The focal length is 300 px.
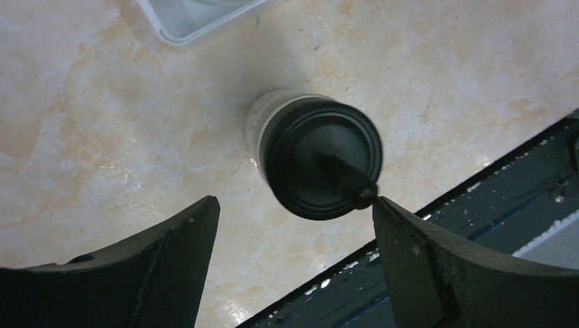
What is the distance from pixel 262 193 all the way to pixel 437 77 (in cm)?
19.2

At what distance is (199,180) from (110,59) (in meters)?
0.107

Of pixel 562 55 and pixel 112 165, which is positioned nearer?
pixel 112 165

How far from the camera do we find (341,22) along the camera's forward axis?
23.6 centimetres

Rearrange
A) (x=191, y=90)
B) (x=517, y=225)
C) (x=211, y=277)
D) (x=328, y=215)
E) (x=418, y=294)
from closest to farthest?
1. (x=418, y=294)
2. (x=328, y=215)
3. (x=191, y=90)
4. (x=211, y=277)
5. (x=517, y=225)

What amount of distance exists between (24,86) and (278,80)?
175mm

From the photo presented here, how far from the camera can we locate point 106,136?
0.714ft

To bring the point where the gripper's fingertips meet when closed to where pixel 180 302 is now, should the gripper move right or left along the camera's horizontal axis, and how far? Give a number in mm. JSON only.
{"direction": "left", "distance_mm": 38}

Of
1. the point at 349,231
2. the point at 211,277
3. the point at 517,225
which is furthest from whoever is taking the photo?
the point at 517,225

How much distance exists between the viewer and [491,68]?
11.09 inches

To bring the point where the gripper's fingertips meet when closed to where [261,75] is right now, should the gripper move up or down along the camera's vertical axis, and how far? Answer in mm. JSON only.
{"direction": "up", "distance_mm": 89}

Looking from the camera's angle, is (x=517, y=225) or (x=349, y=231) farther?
(x=517, y=225)

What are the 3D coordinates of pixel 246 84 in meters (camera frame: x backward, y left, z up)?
(-0.232, 0.037, 0.063)

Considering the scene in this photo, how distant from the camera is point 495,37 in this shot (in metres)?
0.273

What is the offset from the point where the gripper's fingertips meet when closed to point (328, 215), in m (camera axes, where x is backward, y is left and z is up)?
(-0.004, -0.018, -0.007)

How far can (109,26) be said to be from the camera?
199 mm

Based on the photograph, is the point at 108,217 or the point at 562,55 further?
the point at 562,55

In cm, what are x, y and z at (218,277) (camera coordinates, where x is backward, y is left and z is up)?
(-27.3, 7.0, -10.5)

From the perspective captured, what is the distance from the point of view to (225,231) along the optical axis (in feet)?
0.860

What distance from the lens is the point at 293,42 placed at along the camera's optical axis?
23.2 centimetres

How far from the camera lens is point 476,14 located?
0.262 metres

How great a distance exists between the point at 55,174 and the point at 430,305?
255 millimetres

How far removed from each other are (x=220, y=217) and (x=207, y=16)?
16.0cm

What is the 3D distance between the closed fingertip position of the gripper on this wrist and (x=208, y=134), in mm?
118

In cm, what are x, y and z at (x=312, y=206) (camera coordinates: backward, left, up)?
(-15.0, -0.9, -2.2)

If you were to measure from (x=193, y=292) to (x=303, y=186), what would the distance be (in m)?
0.066

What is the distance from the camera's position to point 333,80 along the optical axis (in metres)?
0.248
